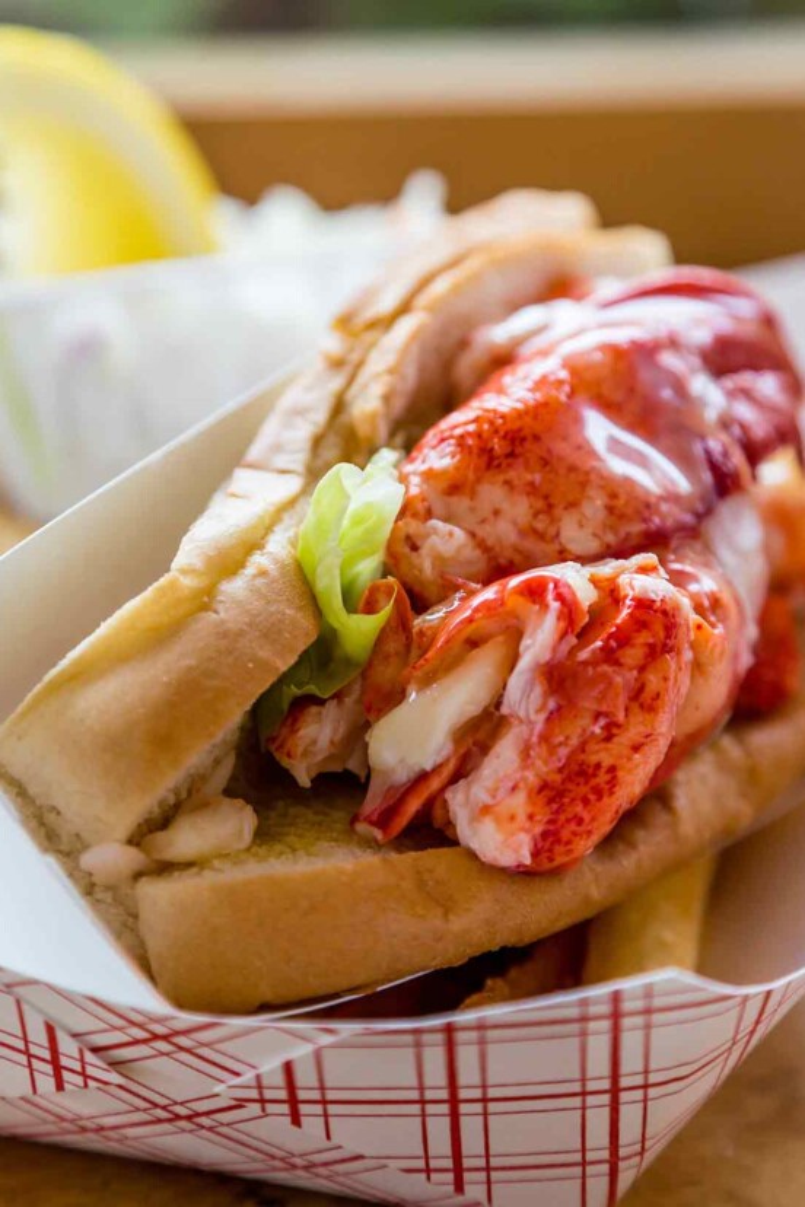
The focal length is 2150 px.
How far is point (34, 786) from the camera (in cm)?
29.7
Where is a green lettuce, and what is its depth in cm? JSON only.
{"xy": [339, 580], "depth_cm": 31.7}
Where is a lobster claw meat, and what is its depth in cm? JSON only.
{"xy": [538, 712], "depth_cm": 30.4}
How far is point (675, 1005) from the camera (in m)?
0.277
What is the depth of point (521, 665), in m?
0.302
